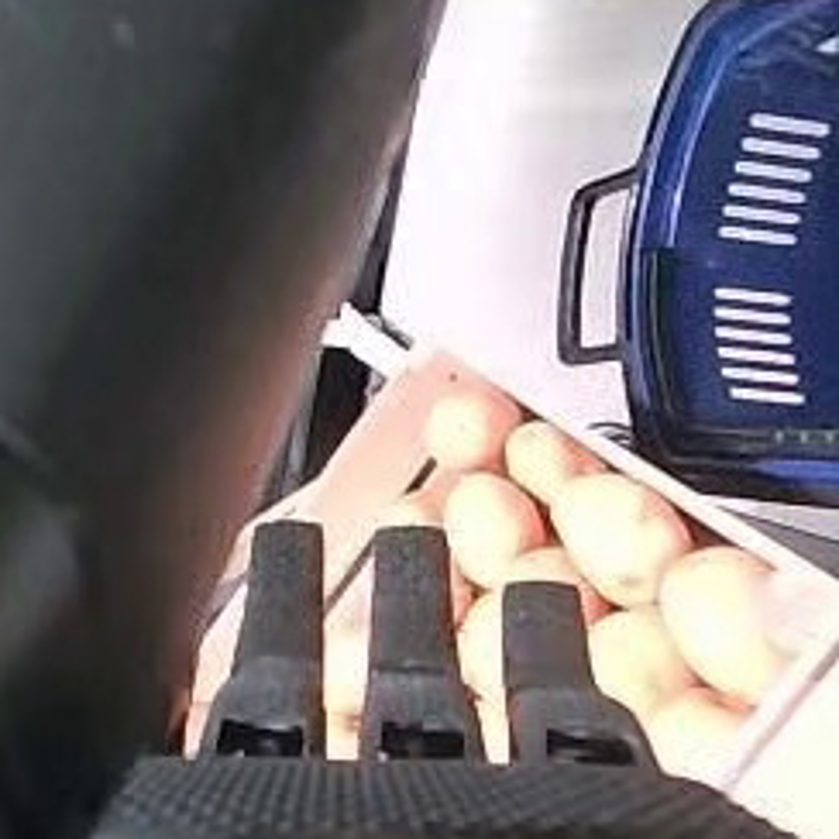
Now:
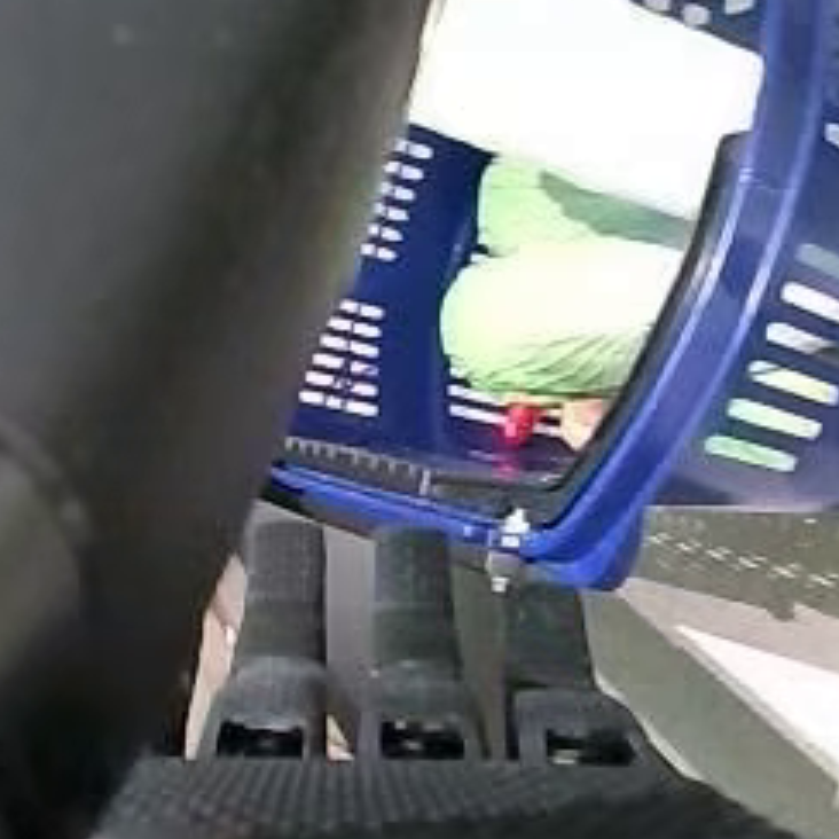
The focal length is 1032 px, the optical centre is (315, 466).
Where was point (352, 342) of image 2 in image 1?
[754, 331]
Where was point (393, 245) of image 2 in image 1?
[790, 228]
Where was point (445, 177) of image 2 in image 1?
out of view
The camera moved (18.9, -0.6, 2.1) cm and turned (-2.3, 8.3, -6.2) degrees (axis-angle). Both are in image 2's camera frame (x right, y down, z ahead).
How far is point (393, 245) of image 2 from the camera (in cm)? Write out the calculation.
Same point in image 1: (790, 228)
Lens distortion: small
Without the rotation = (790, 228) rotated by (2.3, -8.3, 6.2) degrees = (646, 241)
Disparity in x = 646 - 393 = 253 px
Pixels from centre = 646 - 315 = 331 px
Depth = (focal length * move right - pixels from centre * move ahead) / disparity = (1032 * 18.9 - 331 * 2.1) / 253 = (19504.8 - 695.1) / 253 = 18809.7 / 253 = 74.3 cm
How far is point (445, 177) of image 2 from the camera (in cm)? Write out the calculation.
Same point in image 1: out of view, so can't triangulate
Estimated depth: about 72.9 cm
